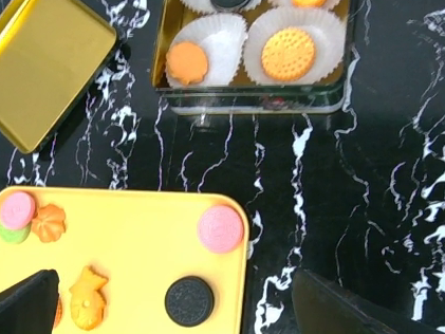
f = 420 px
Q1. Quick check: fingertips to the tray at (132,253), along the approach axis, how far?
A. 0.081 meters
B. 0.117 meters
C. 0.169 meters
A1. C

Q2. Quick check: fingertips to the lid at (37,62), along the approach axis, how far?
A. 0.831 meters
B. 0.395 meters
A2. B

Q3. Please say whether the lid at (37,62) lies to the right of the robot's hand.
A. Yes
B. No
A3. B

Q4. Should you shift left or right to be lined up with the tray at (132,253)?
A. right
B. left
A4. B

